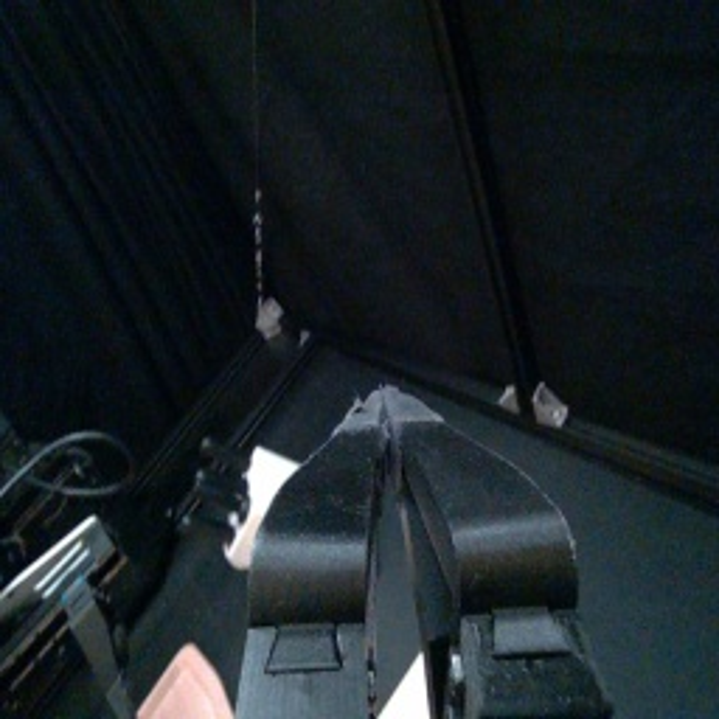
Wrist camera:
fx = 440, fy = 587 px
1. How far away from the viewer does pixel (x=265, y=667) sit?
2.7 inches or so.
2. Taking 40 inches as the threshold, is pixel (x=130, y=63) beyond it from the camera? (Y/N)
N.
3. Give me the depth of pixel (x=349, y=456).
Somewhere near 4.0 inches.
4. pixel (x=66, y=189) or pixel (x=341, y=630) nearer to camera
Looks like pixel (x=341, y=630).
